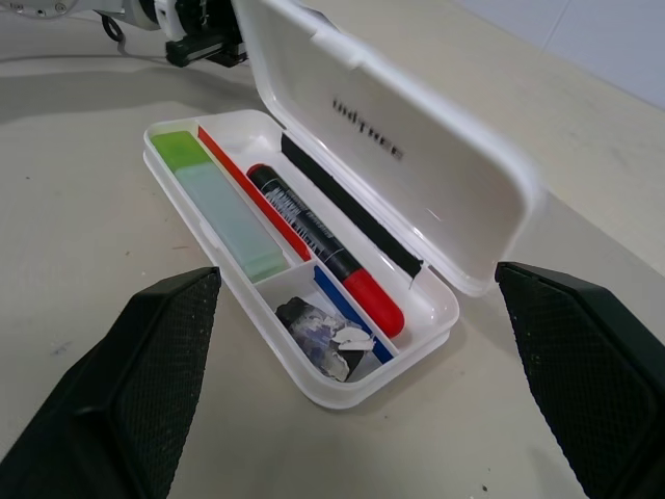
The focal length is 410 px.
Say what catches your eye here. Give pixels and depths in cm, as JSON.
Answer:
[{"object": "red marker", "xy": [321, 250], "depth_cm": 22.1}]

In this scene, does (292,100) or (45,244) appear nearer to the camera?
(45,244)

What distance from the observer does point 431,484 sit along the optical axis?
0.153 m

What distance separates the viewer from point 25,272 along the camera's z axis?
193mm

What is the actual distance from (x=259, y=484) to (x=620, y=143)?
472 millimetres

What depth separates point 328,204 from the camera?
0.259 m

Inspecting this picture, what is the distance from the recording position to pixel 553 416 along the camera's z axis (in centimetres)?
7.9

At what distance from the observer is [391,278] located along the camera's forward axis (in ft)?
0.750

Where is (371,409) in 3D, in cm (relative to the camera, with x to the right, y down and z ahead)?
(1.8, 6.7, 17.1)

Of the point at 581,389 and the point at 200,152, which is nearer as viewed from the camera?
the point at 581,389

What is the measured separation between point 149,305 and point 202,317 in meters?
0.019

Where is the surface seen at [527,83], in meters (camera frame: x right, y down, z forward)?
(0.244, -0.203, 0.497)

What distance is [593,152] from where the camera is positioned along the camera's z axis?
1.304 feet

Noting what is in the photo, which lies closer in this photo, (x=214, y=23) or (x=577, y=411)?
(x=577, y=411)

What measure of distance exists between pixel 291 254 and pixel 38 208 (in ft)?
0.460

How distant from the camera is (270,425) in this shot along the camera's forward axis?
159 mm

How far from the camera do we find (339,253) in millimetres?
219

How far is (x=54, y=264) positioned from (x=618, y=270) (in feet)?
1.108
